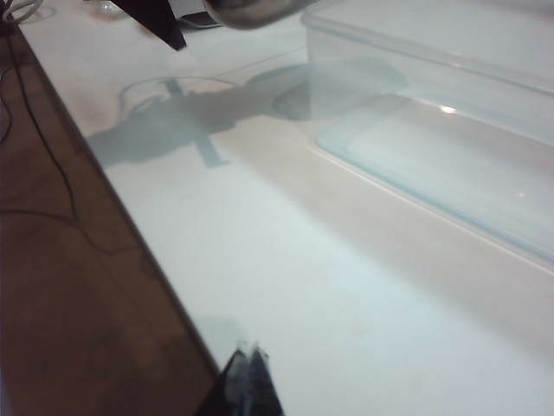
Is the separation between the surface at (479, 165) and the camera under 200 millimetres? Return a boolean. false
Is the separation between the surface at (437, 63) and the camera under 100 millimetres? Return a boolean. false
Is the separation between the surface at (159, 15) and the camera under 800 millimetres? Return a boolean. true
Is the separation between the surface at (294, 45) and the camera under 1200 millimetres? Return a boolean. true
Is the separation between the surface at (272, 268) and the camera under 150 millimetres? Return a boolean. false
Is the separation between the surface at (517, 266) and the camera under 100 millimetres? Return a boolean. false
